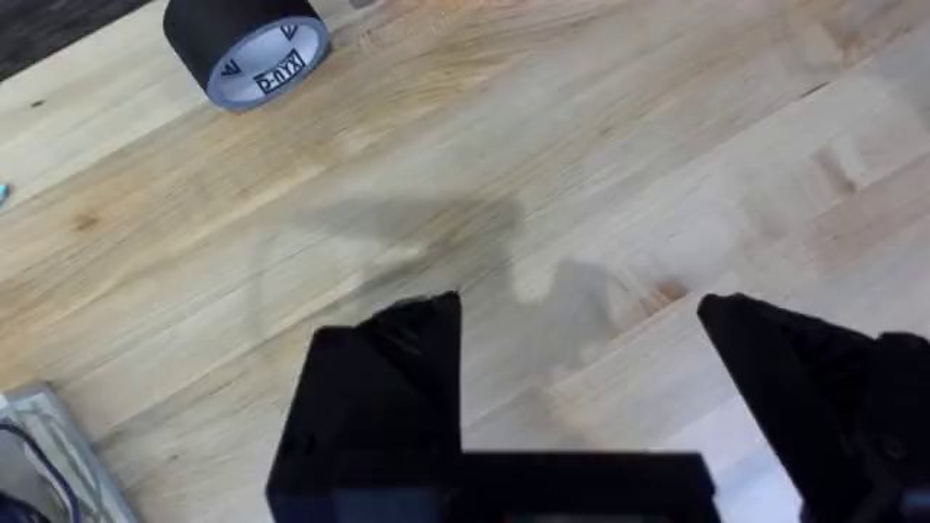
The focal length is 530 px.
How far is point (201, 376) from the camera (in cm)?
40.5
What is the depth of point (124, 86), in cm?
40.4
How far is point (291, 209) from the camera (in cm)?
40.9
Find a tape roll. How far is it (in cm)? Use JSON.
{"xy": [269, 48], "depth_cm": 40.0}
